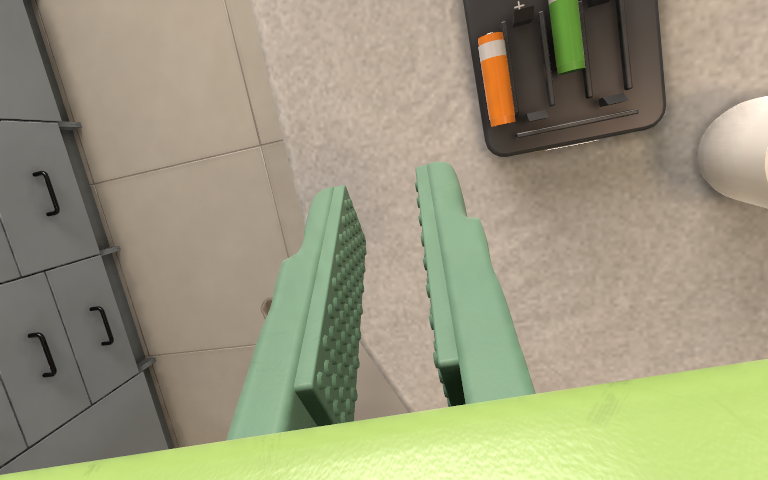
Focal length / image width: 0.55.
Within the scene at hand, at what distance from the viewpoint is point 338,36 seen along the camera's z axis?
28.4 cm

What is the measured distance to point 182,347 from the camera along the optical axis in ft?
4.79

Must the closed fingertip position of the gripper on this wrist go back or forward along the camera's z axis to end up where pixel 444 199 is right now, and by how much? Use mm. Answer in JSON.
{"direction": "back", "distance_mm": 39}

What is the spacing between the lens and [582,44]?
0.23 metres

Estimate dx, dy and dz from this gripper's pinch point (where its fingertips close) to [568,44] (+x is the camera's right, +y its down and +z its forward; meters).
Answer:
(0.097, -0.085, 0.086)

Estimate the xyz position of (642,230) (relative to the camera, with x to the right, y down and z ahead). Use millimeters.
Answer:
(161, -6, 271)

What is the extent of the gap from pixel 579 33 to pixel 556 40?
0.01m

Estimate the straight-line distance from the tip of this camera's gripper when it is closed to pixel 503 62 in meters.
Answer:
0.14

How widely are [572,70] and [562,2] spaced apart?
0.04 metres

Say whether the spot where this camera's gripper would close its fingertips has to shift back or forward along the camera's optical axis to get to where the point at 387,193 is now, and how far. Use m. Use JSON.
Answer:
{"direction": "forward", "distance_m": 0.154}

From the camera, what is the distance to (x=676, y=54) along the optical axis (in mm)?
247

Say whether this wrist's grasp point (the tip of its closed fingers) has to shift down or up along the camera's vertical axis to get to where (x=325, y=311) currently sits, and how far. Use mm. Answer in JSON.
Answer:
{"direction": "down", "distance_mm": 33}

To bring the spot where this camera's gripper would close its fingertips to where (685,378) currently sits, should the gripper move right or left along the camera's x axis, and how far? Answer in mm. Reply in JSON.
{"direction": "right", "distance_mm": 29}

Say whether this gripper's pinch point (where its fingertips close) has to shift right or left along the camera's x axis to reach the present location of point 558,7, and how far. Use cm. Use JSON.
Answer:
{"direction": "right", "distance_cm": 9.1}

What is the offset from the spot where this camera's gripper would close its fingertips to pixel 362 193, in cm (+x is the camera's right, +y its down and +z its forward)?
(-1.7, -1.3, 15.8)

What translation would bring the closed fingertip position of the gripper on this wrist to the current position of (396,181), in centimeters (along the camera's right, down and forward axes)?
(0.7, -2.1, 15.1)

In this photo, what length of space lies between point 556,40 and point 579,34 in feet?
0.04

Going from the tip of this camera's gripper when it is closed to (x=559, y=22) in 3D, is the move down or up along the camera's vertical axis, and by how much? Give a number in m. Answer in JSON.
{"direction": "up", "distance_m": 0.097}

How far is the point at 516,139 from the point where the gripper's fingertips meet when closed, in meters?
0.14

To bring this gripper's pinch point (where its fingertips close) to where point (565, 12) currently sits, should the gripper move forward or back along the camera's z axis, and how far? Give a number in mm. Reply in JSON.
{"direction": "forward", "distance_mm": 83}
